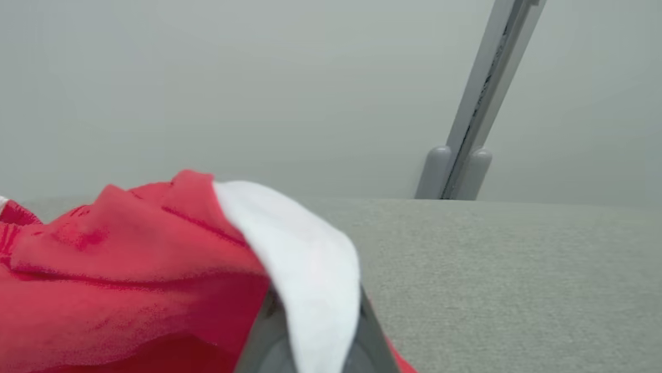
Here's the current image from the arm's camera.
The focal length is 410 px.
Please tell me the depth of the surface at x=457, y=280 as seen from the camera. In inches, please. Approx. 11.6 inches.
Of the surface at x=434, y=209 and the surface at x=558, y=11, which has the smaller depth? The surface at x=434, y=209.
How far into the scene is the surface at x=618, y=48, counting from the camera, in inches? Approx. 23.7 inches.
What distance separates the surface at x=193, y=26 from the camera, in inches? Approx. 21.6 inches.
Estimate the camera's range to the surface at x=132, y=33. In inches, please. Approx. 21.7 inches.
Work out how far the surface at x=193, y=26 is from the surface at x=457, y=280. In inches, please. Approx. 18.4 inches.
